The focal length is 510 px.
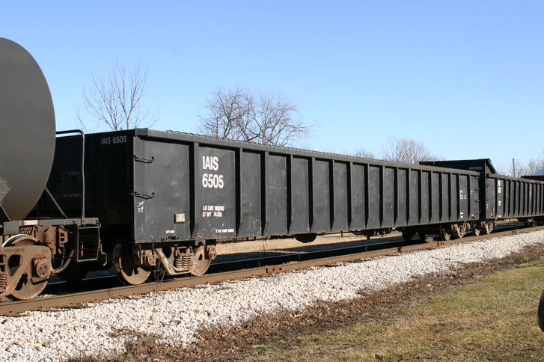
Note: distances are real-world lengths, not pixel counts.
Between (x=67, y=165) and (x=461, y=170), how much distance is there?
58.0ft

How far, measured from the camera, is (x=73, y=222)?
859 cm

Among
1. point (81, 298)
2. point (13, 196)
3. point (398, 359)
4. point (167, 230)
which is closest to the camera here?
point (398, 359)

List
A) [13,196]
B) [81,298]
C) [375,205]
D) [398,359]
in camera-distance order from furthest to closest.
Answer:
1. [375,205]
2. [81,298]
3. [13,196]
4. [398,359]

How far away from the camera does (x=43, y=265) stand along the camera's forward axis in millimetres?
8100

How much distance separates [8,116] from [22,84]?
23.2 inches

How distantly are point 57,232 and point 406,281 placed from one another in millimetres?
7639

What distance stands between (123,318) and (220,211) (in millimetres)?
4216

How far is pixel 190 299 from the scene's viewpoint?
876 centimetres

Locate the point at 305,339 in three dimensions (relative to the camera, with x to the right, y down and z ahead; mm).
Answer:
(459, 2152, 6921)

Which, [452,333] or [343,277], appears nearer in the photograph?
[452,333]

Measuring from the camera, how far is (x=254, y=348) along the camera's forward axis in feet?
21.6

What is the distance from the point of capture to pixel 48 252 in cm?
818

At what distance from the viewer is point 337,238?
25429mm

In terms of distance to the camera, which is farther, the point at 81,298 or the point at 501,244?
the point at 501,244

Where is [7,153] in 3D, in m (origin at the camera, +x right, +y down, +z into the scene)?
(-3.57, -0.37, 6.92)

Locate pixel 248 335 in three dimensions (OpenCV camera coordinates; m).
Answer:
(-0.34, 2.20, 7.24)

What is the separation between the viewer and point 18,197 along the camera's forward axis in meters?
7.26

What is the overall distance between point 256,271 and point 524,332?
21.0 ft

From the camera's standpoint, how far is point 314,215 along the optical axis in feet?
45.4

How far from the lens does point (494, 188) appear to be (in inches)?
1016

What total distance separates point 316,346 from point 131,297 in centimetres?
388
